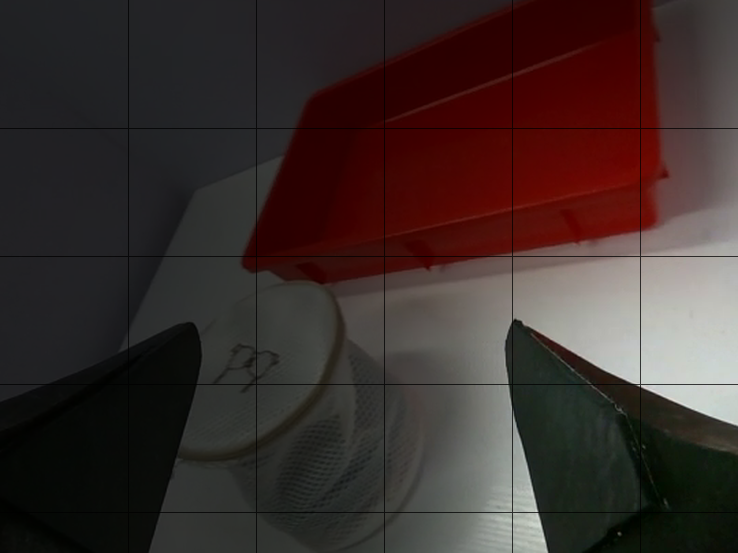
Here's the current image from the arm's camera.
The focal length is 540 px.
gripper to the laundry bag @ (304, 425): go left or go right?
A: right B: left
B

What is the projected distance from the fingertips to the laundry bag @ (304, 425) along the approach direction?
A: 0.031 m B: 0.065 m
B

